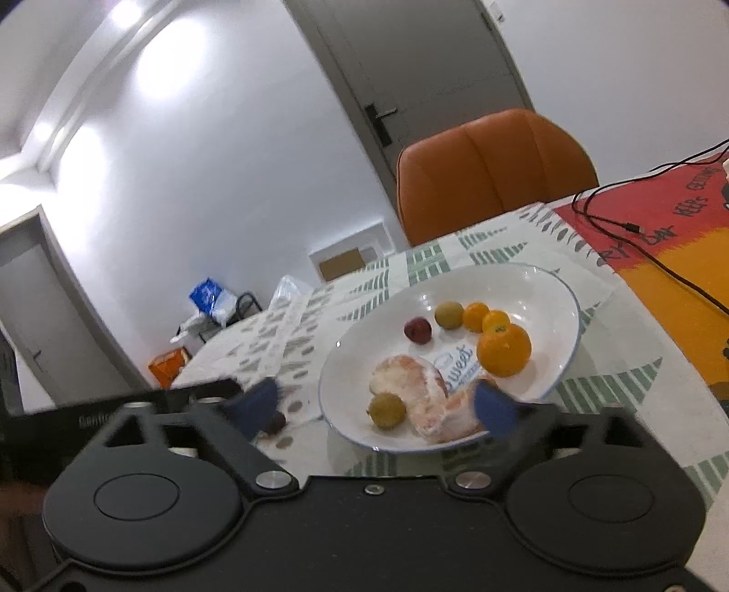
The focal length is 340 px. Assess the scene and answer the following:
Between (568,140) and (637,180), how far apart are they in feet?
0.874

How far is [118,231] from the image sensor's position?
1881mm

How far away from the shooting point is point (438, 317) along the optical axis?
30.0 centimetres

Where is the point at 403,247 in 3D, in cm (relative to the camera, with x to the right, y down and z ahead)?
(15.1, -28.1, 176.4)

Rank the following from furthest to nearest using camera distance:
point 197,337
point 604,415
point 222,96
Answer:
1. point 197,337
2. point 222,96
3. point 604,415

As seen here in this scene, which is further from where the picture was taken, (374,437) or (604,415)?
(374,437)

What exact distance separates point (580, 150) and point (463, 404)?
69.9 centimetres

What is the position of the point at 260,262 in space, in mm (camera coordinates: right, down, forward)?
(-665, -226, 1902)

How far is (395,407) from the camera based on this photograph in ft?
0.733

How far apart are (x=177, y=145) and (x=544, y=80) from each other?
6.396 ft

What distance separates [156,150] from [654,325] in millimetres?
2296

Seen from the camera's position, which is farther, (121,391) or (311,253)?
(121,391)

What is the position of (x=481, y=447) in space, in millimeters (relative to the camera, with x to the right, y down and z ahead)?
(66, 90, 188)

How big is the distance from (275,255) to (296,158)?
564 millimetres

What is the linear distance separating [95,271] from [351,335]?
2.853 metres

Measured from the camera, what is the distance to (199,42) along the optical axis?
1304 mm

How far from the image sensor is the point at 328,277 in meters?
1.834

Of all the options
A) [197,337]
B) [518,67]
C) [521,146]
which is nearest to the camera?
[521,146]

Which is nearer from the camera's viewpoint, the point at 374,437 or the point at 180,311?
the point at 374,437

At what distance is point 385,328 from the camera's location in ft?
1.049

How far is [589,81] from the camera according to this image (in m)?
0.778

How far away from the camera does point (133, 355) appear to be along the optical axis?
2.320 metres

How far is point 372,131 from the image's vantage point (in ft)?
4.978
